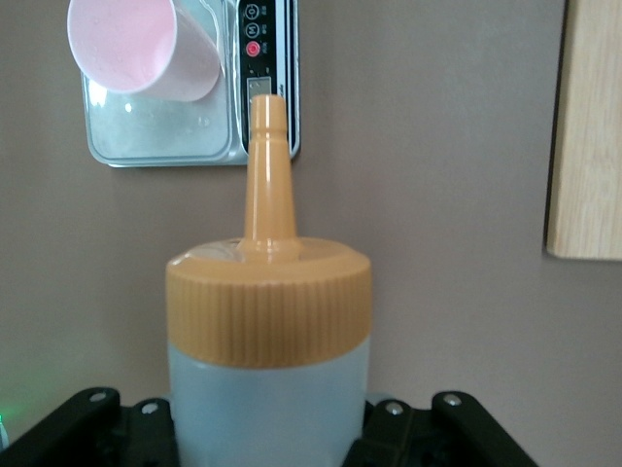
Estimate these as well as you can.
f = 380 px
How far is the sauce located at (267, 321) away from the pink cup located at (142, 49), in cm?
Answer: Roughly 29.9 cm in a straight line.
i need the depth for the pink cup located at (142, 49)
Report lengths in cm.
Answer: Roughly 29.1 cm.
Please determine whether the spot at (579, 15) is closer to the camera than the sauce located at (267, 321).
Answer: no
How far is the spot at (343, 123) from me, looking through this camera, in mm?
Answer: About 324 mm from the camera.
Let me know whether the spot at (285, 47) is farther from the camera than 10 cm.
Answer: yes
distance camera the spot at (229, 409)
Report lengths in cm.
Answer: Close to 7.4 cm.
